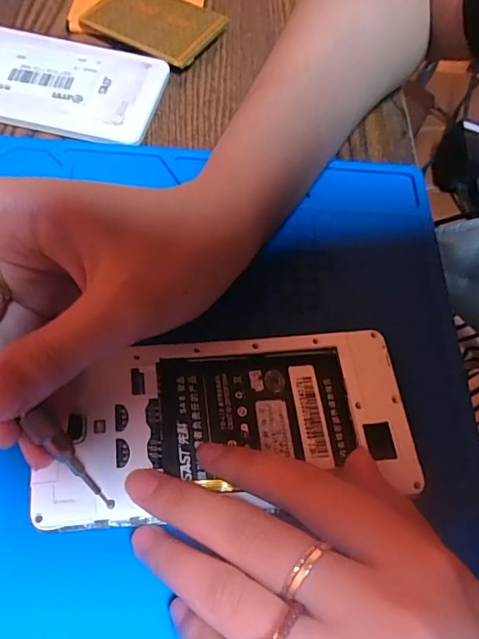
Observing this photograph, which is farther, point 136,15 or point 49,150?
point 136,15

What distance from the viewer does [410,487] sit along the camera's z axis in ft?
0.570

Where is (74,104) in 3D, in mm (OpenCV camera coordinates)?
(-90, -113, 271)

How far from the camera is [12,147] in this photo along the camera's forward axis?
25.4 cm

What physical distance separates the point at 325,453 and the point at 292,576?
6.8 cm

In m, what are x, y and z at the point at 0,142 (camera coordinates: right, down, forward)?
(-0.125, -0.090, 0.254)

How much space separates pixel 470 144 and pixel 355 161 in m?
0.541

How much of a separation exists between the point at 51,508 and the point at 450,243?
20.18 inches

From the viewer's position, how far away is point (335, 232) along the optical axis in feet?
0.830

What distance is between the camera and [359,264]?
9.63 inches

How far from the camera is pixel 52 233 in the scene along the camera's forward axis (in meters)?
0.143

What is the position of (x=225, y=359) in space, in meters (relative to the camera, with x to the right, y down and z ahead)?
(-0.006, 0.017, 0.196)

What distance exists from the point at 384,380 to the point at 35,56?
0.860 ft

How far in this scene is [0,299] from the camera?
15.4cm

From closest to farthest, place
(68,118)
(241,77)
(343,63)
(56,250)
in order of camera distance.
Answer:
1. (56,250)
2. (343,63)
3. (68,118)
4. (241,77)

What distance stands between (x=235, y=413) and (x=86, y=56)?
232 millimetres

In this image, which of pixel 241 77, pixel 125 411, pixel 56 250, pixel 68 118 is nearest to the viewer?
pixel 56 250

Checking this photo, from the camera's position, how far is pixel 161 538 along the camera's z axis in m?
0.144

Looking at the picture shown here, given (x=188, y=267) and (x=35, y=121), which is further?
(x=35, y=121)

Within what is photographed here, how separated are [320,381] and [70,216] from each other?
11.3cm

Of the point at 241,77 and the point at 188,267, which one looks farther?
the point at 241,77

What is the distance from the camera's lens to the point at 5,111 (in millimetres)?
265
